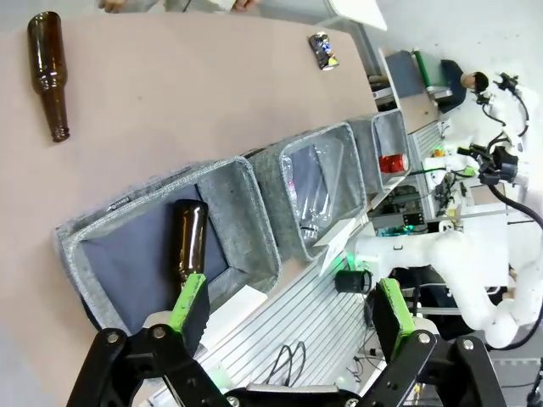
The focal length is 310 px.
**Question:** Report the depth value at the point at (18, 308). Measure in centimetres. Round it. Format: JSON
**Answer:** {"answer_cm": 27}

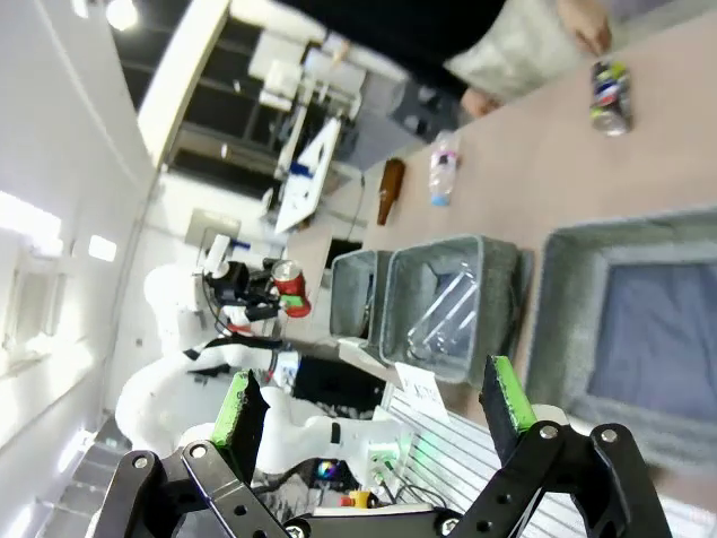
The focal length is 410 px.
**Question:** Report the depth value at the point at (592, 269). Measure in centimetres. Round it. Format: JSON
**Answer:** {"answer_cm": 41}

